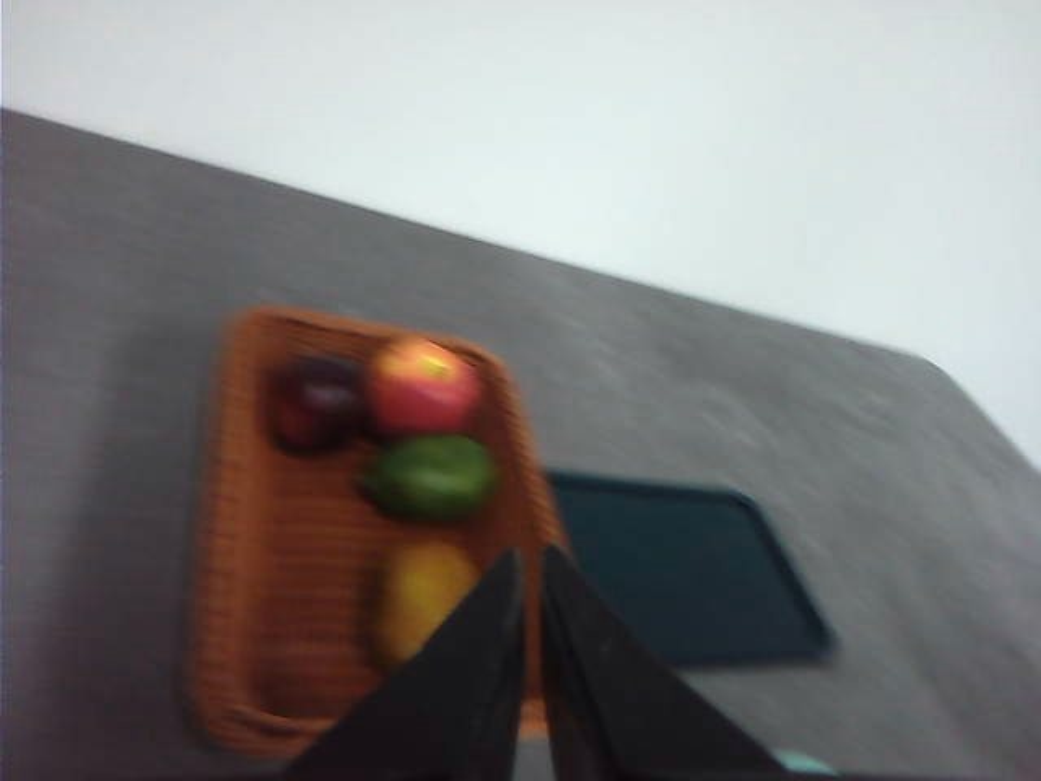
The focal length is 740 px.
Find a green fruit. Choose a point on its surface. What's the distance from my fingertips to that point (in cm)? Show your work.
Where the fingertips would meet: pixel (538, 568), depth ≈ 12.3 cm
Green fruit: pixel (431, 475), depth ≈ 44.5 cm
Forward = object depth - fingertip depth = 44.5 - 12.3 = 32.2 cm
Right of the fingertips ≈ -6.2 cm
Down from the fingertips ≈ 2.1 cm
Distance = √(forward² + right² + down²) = √(32.2² + (-6.2)² + 2.1²) = 32.9 cm
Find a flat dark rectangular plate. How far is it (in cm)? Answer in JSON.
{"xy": [683, 570], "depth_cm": 56.0}
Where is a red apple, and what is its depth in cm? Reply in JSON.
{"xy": [425, 386], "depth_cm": 47.4}
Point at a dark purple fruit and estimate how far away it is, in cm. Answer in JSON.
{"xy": [313, 399], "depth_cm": 44.6}
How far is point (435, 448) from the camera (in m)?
0.455
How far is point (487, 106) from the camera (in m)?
0.744
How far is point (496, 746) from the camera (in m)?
0.094
